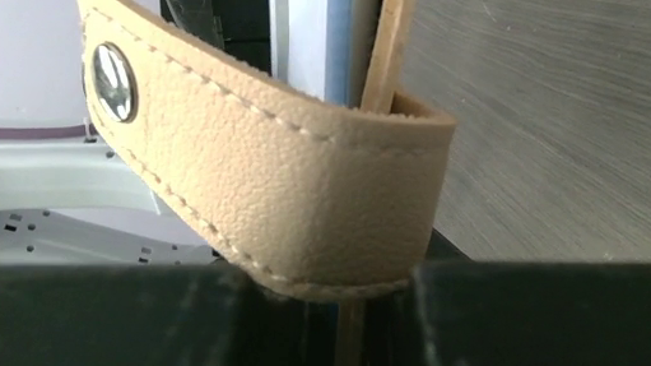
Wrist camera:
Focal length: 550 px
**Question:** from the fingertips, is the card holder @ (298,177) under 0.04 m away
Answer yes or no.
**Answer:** no

